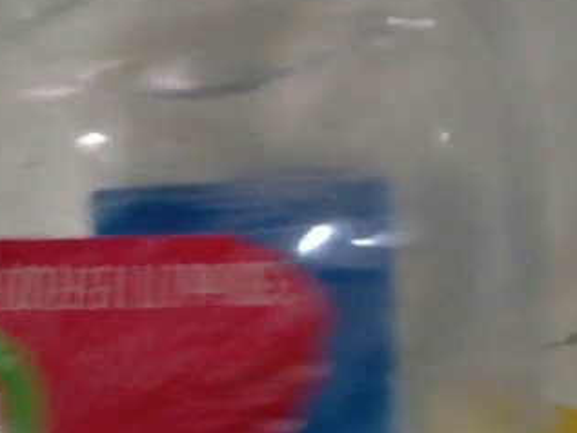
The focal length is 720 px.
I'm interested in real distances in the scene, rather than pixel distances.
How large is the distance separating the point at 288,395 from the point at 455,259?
4.8cm

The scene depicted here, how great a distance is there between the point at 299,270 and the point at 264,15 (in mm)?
47

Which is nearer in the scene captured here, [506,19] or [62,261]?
[62,261]

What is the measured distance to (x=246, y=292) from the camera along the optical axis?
63 mm

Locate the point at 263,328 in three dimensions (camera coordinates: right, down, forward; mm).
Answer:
(-2, 10, 63)

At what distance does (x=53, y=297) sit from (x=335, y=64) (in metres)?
0.054

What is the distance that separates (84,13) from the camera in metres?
0.095

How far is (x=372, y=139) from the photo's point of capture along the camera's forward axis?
0.333 ft

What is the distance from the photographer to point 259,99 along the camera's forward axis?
0.099m

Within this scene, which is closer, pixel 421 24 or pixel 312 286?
pixel 312 286

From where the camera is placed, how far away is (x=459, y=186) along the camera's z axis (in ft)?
0.340

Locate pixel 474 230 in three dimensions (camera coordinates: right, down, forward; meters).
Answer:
(0.026, 0.002, 0.104)

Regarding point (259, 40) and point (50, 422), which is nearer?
point (50, 422)

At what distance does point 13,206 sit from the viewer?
0.320 ft

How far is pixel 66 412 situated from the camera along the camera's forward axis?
0.062 meters

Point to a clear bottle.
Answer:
[188, 297]

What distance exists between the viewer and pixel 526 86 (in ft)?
0.336

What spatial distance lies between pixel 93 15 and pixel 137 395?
56mm
